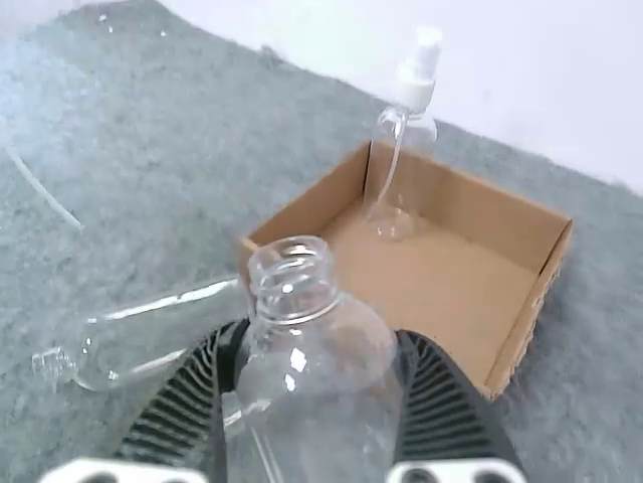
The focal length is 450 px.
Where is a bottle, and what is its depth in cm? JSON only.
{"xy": [405, 126], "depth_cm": 28.2}
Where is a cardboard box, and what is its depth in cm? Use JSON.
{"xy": [465, 284], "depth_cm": 32.0}
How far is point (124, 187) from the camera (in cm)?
36.7
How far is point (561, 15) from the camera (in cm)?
37.4
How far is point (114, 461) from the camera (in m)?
0.07
